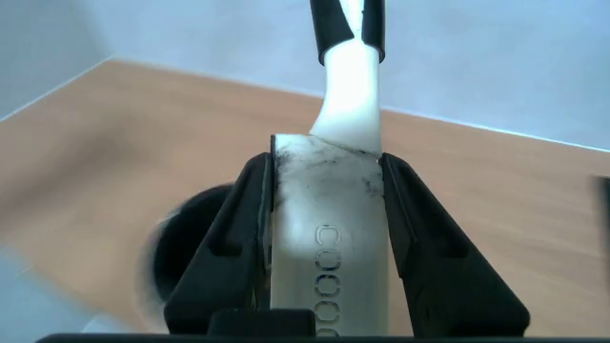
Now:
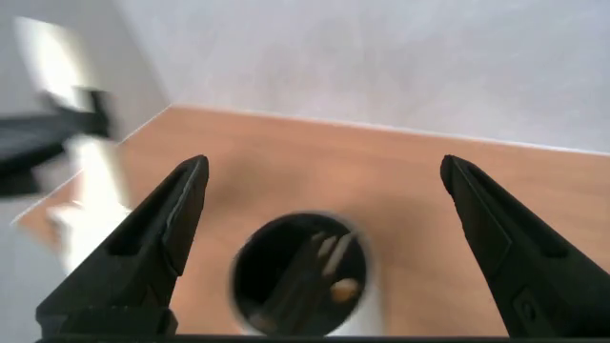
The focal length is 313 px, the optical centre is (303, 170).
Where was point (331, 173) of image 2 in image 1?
hidden
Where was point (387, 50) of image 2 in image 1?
hidden
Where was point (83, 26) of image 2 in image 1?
out of view
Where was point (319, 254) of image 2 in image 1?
hidden
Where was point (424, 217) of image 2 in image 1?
hidden
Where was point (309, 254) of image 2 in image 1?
hidden
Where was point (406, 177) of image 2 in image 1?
hidden
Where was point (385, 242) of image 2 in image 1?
hidden
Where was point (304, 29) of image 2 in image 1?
out of view
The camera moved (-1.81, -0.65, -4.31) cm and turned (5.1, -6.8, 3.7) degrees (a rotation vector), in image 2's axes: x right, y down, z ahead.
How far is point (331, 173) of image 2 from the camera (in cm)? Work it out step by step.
In image 1: hidden, so can't triangulate
Depth ~ 73.6 cm
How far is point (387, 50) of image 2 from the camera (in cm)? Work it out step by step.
In image 1: hidden, so can't triangulate
Depth ~ 66.8 cm
